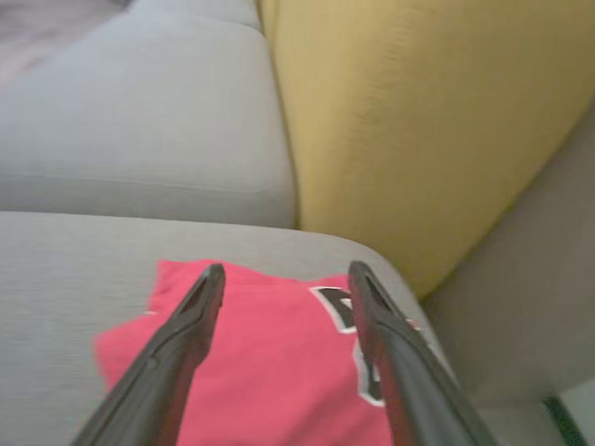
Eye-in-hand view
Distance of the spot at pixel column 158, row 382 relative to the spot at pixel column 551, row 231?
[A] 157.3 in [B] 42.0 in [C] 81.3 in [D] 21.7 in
[D]
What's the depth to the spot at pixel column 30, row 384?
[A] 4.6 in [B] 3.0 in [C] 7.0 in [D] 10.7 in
[C]
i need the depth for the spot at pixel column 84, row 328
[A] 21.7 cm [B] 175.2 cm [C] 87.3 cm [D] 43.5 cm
[A]
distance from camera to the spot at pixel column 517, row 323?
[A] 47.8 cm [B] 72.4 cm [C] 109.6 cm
[A]
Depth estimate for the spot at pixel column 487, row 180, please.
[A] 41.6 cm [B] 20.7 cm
[A]
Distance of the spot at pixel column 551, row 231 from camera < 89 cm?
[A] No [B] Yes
[B]
